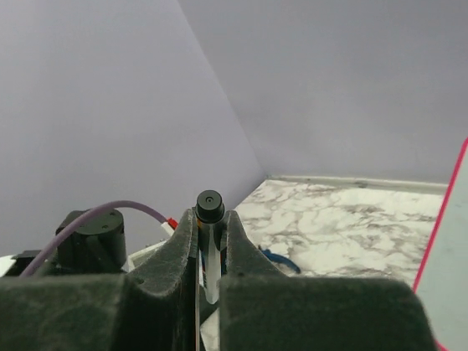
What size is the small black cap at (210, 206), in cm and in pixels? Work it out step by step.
Physical span ≈ 1.2 cm
Edge pixels: (210, 190), (210, 223)
Span in the image = 223 − 190 = 33 px
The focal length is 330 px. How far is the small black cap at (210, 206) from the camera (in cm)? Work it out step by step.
Distance from the camera = focal length × physical span ÷ span in the image = 330 × 1.2 ÷ 33 = 12.0 cm
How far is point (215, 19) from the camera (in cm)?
87.3
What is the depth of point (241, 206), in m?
1.00
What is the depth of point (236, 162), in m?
1.07
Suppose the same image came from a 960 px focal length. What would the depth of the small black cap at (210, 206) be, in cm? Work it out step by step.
Distance from the camera = focal length × physical span ÷ span in the image = 960 × 1.2 ÷ 33 = 34.9 cm
